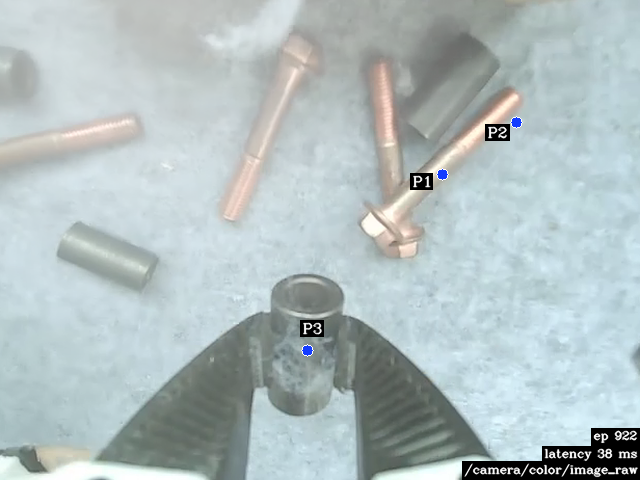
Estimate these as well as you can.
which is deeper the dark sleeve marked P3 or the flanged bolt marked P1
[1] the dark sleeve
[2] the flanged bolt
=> [2] the flanged bolt
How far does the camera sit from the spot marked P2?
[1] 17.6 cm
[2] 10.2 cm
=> [1] 17.6 cm
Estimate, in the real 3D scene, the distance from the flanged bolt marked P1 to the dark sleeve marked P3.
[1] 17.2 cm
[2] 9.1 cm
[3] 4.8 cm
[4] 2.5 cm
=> [2] 9.1 cm
